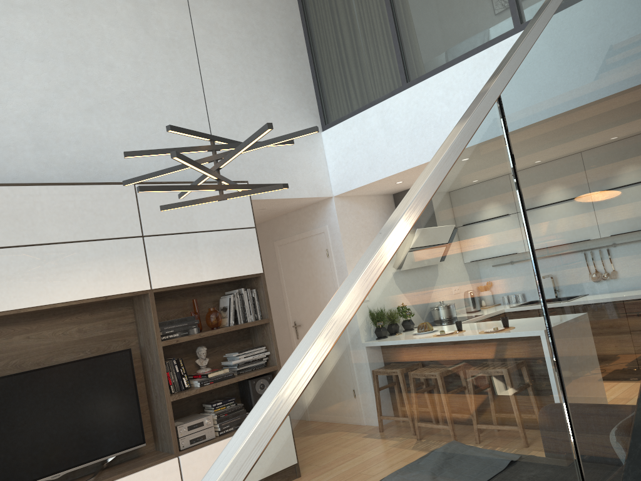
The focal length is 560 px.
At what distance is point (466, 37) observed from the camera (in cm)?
459

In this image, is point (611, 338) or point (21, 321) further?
point (21, 321)

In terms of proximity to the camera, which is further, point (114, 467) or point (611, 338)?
point (114, 467)

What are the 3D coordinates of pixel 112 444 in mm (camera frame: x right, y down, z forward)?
(-1425, 1395, 3801)

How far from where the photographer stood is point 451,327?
0.77 meters

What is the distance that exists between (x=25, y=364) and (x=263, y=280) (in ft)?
6.04

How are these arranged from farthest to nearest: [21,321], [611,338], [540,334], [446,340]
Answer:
[21,321] → [611,338] → [540,334] → [446,340]

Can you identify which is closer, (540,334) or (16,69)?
(540,334)

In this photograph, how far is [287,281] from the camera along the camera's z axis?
653 cm

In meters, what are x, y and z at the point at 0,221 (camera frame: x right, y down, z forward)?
(-1.98, -0.12, 3.43)

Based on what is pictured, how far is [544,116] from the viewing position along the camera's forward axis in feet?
3.57

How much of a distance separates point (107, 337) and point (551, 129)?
369 cm

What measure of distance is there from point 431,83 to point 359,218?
1.75 meters

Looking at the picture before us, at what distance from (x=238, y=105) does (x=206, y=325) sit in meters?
2.09

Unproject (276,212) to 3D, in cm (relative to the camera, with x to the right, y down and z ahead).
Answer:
(-49, -31, 621)

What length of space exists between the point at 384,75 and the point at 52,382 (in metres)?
3.80

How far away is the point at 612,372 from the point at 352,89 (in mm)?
4850

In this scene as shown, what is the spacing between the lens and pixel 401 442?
0.66 meters

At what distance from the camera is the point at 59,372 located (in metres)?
3.67

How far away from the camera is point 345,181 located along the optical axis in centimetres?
570

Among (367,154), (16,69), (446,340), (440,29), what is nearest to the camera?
(446,340)

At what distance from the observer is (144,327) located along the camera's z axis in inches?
161

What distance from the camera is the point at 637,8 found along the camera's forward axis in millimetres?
1636
